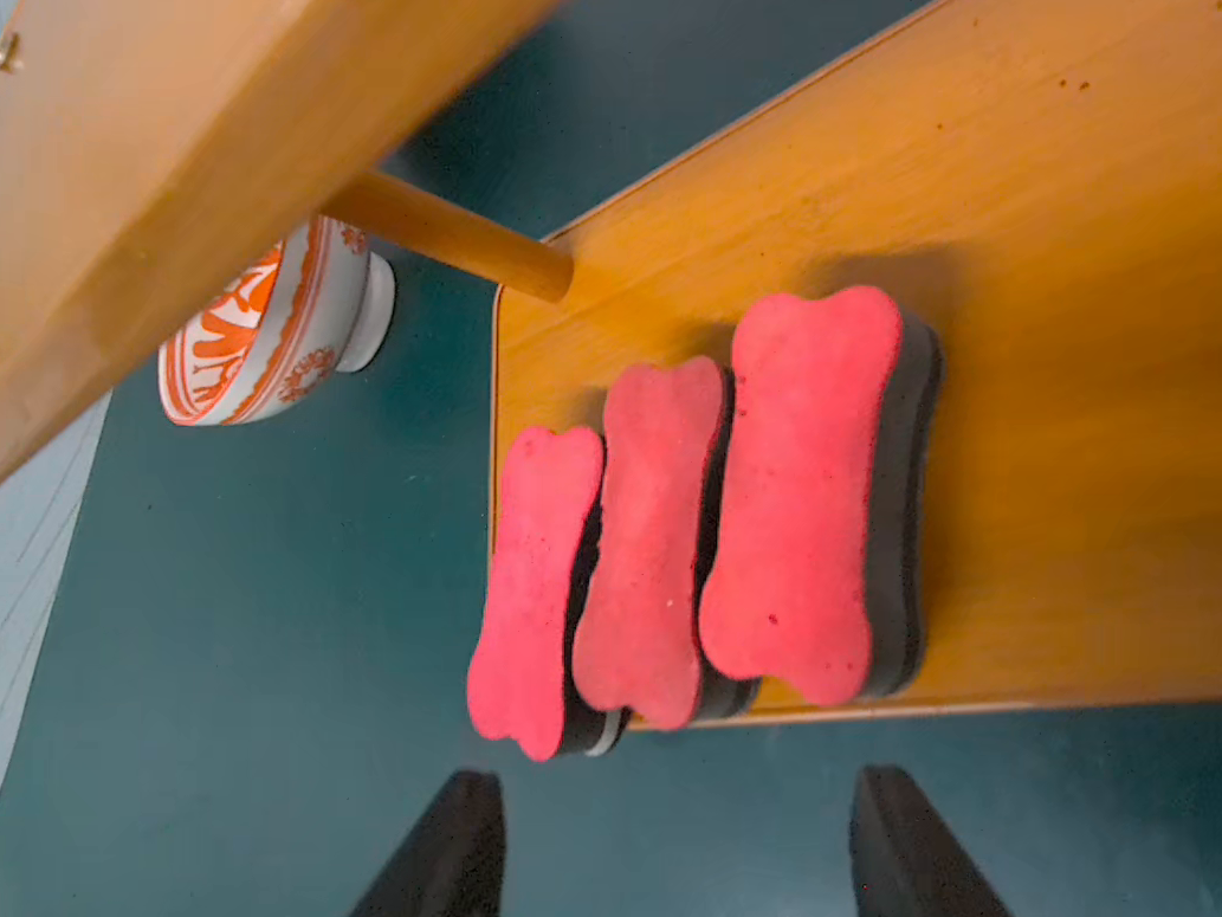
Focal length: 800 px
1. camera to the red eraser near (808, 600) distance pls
Maybe 141 millimetres.
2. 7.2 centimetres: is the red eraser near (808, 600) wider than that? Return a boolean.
false
